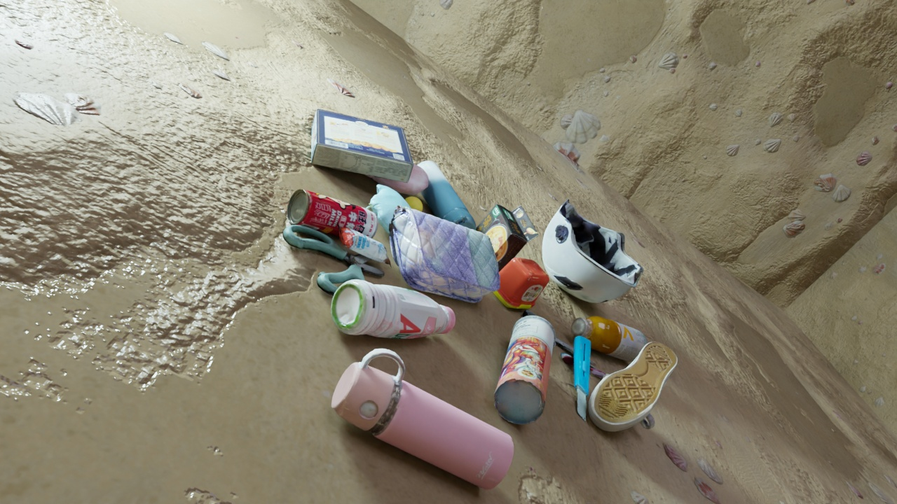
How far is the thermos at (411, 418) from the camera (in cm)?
68.5
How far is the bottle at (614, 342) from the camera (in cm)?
126.2
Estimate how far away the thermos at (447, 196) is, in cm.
131.6
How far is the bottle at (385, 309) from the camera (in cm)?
84.7
